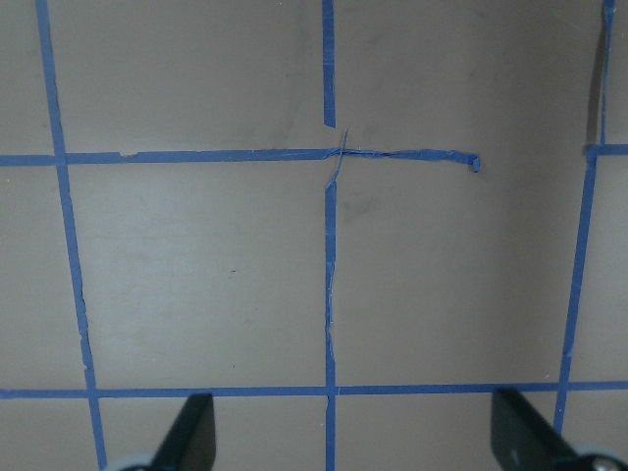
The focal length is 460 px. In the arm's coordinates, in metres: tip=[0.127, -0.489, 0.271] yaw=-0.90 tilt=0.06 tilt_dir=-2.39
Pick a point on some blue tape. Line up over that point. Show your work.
Blue tape: at (330, 85)
Going straight down, the gripper lands at: (329, 250)
Gap right in the picture ≈ 0.002 m
Gap up in the picture ≈ 0.148 m
Picture right, in the arm's axes = (cos(yaw), sin(yaw)) = (cos(-0.90), sin(-0.90)) = (0.622, -0.783)
Picture up, in the arm's axes = (-sin(yaw), cos(yaw)) = (0.783, 0.622)
Move = gap right × picture right + gap up × picture up = 0.002 × (0.622, -0.783) + 0.148 × (0.783, 0.622) = (0.117, 0.090) m
Goal = tip + move = (0.127, -0.489) + (0.117, 0.090) = (0.244, -0.399) m
Distance to move = √(0.117² + 0.090²) = 0.148 m
Lined up already (within 0.02 m)? 0.148 ≥ 0.02, so no
